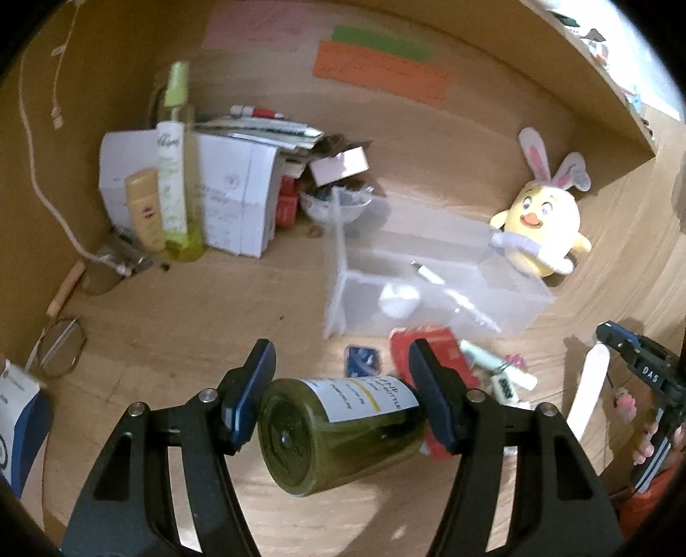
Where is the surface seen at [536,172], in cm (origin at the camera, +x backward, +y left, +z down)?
(-37.8, -37.6, -20.3)

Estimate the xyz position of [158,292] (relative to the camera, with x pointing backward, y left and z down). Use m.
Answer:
(-0.225, 0.190, 0.017)

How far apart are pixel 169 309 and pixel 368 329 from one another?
19.2 centimetres

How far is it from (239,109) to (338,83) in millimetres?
149

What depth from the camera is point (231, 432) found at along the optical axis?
6.3 cm

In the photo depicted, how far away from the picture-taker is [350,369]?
8.11 inches

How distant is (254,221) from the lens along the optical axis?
26.6 centimetres

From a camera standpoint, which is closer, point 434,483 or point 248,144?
point 434,483

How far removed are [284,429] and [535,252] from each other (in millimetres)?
432

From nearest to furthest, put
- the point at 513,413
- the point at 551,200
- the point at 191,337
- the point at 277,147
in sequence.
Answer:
the point at 513,413 → the point at 191,337 → the point at 277,147 → the point at 551,200

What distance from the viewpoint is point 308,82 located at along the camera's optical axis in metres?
0.304

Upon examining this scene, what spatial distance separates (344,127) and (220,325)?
0.325m

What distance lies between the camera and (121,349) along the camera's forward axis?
0.541 ft

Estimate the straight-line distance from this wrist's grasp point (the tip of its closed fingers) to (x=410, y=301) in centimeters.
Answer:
10.1

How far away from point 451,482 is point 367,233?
30.1cm

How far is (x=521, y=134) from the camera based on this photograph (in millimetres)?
351

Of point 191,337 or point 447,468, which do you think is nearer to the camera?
point 447,468

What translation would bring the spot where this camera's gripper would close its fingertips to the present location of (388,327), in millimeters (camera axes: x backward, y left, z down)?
(-107, -43, 12)

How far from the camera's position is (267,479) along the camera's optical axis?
130mm

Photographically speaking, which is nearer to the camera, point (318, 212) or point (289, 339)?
point (289, 339)

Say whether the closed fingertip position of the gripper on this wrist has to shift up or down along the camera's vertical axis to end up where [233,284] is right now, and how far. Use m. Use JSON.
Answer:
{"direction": "up", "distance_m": 0.027}

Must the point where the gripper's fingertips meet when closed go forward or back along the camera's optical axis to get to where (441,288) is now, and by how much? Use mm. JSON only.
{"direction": "forward", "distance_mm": 72}

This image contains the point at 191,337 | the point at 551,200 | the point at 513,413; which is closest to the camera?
the point at 513,413

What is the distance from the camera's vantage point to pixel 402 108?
0.339 m

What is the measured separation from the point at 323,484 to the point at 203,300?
0.217m

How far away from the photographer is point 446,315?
0.763 feet

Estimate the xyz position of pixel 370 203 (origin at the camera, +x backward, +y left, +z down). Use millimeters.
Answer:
(-318, -35, -91)
